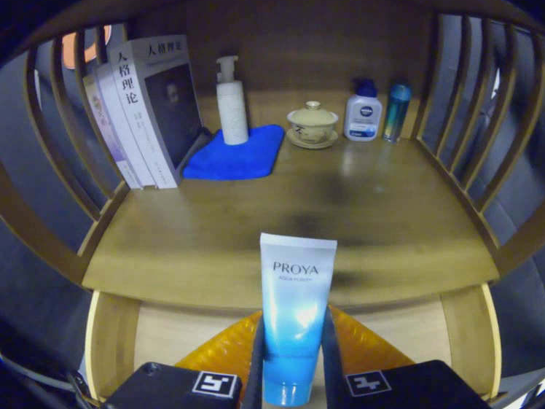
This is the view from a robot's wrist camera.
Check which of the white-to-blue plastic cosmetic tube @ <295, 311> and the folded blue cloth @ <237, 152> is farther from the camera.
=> The folded blue cloth
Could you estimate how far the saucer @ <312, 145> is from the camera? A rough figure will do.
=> 36 centimetres
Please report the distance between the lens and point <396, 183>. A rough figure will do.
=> 30 centimetres
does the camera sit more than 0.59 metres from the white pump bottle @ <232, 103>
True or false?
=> False
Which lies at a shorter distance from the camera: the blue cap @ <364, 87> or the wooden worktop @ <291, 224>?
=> The wooden worktop
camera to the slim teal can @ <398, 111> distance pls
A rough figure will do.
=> 34 centimetres
